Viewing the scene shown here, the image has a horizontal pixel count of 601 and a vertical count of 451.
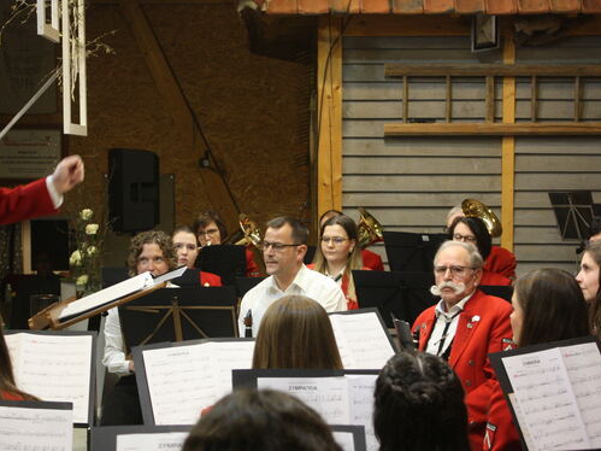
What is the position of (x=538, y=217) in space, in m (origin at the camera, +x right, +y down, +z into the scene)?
(1.99, -0.07, 8.00)

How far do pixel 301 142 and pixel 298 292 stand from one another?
6.01 metres

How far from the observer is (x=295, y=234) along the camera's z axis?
17.1ft

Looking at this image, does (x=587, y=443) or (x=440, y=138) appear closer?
(x=587, y=443)

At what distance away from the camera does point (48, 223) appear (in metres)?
9.62

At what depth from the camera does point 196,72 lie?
10.9 metres

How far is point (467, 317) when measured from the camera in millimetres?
4200

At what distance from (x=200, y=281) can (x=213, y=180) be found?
18.0 ft

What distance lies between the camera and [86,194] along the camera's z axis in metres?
10.8

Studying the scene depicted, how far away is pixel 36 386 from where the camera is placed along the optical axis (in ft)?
10.8

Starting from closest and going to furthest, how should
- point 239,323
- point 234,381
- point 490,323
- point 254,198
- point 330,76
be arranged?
point 234,381 < point 490,323 < point 239,323 < point 330,76 < point 254,198

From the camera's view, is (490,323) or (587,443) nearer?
(587,443)

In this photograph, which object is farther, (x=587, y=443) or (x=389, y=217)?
(x=389, y=217)

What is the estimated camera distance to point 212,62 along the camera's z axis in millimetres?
10878

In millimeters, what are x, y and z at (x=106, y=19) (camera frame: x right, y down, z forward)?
(-2206, -2337, 10718)

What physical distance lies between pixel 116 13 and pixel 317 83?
381cm

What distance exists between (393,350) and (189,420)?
2.87 feet

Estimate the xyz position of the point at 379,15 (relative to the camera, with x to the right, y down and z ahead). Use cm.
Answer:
(64, -171, 773)

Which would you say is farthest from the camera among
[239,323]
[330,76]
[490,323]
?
[330,76]

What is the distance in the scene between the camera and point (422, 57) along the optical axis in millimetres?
7919

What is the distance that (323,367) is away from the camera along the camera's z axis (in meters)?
2.95

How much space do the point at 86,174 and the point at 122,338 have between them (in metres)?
5.94

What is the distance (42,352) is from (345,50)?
509 cm
